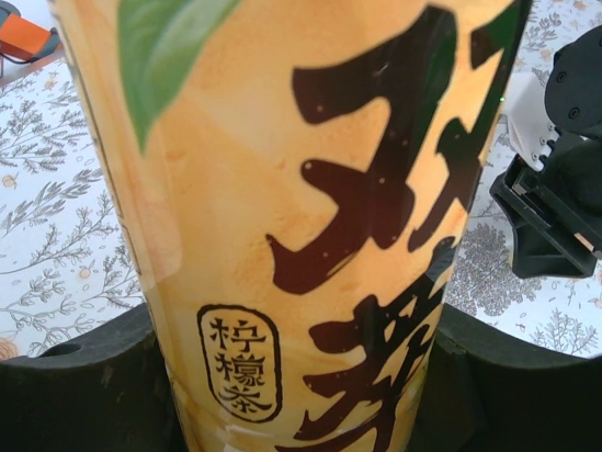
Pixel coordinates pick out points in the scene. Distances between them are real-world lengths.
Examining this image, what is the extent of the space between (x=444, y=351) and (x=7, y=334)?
15.65 inches

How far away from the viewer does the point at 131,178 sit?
62mm

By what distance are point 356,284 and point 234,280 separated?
0.019 metres

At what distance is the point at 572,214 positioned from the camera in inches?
12.12

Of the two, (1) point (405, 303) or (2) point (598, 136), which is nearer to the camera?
(1) point (405, 303)

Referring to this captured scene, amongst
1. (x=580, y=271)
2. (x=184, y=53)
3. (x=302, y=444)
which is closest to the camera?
(x=184, y=53)

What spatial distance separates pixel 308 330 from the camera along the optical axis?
7.2cm

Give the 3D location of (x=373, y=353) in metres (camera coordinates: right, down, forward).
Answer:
(0.013, 0.023, 0.078)

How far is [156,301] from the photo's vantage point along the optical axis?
77mm

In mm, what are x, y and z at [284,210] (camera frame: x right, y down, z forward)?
(-2, -2, 59)

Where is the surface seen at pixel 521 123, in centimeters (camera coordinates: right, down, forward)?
(16.1, -7.5, 31.2)

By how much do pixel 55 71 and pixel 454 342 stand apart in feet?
1.822

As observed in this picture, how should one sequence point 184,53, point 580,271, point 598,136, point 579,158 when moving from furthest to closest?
point 580,271 → point 579,158 → point 598,136 → point 184,53

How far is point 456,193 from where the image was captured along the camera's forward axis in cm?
6.7

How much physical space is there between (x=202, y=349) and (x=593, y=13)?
0.777 metres

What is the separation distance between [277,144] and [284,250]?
0.054ft

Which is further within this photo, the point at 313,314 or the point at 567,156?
the point at 567,156

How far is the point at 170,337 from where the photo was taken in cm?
8.1

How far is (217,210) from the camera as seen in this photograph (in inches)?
2.37

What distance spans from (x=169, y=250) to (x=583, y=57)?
0.845 ft

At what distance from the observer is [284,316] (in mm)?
70

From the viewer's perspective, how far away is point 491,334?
87mm

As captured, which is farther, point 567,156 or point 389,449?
point 567,156
